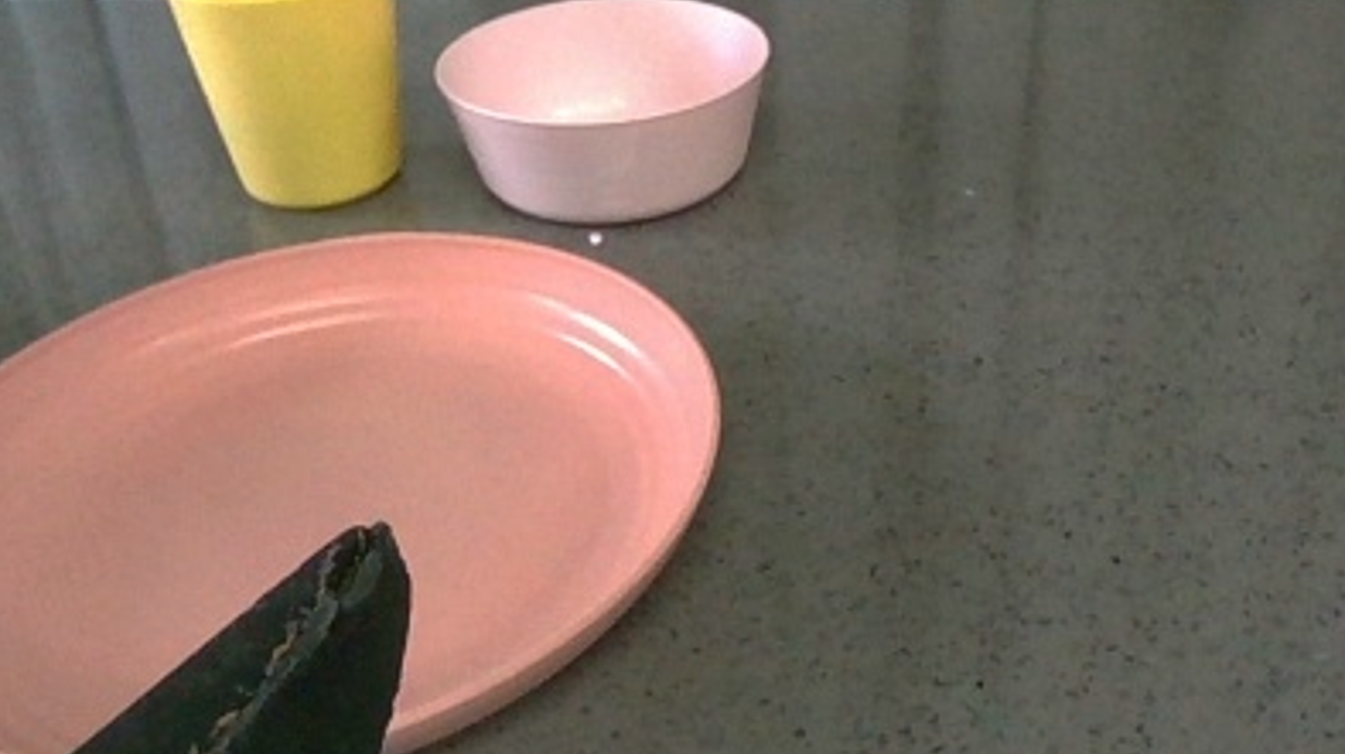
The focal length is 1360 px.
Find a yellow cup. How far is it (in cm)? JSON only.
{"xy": [281, 11], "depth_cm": 44.6}
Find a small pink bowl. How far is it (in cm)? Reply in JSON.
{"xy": [571, 87], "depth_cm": 55.9}
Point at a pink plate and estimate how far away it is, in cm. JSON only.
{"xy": [503, 400], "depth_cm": 38.3}
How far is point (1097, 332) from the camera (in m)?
0.42
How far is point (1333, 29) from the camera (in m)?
0.65
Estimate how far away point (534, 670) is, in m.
0.27
